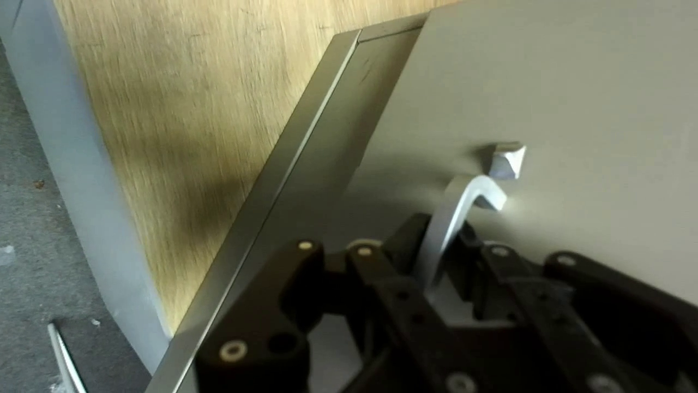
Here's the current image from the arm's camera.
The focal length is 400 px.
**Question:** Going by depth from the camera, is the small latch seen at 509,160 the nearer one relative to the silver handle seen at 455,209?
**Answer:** no

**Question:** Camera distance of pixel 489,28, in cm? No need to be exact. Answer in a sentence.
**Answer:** Pixel 489,28 is at a depth of 23 centimeters.

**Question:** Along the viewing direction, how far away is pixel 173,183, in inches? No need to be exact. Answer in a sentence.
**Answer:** Pixel 173,183 has a depth from the camera of 12 inches.

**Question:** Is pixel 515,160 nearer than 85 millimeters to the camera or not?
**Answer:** no

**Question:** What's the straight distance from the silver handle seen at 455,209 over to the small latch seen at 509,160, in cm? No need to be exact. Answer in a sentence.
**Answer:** In the real scene, the silver handle seen at 455,209 and the small latch seen at 509,160 are separated by 5 centimeters, point to point.

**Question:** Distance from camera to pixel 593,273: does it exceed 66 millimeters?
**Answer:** yes

